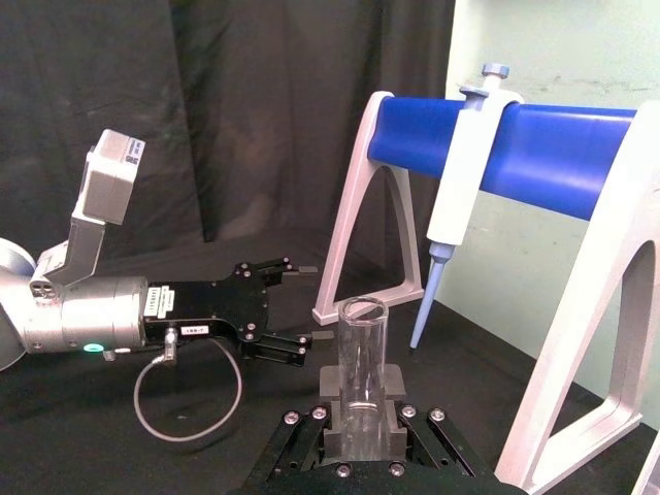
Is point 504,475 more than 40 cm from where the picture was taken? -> No
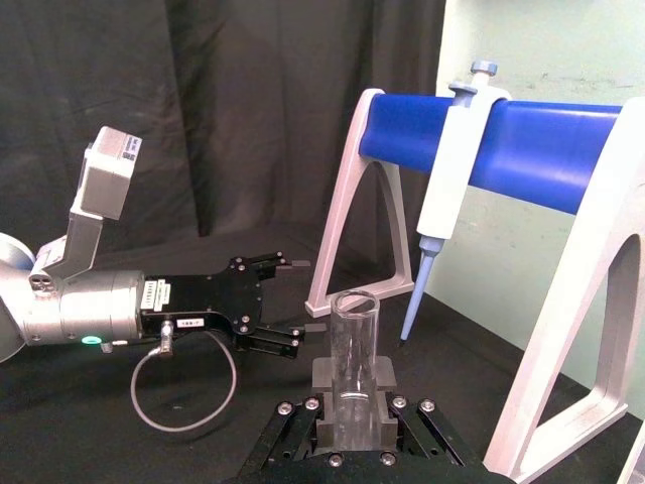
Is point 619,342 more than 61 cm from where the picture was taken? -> No
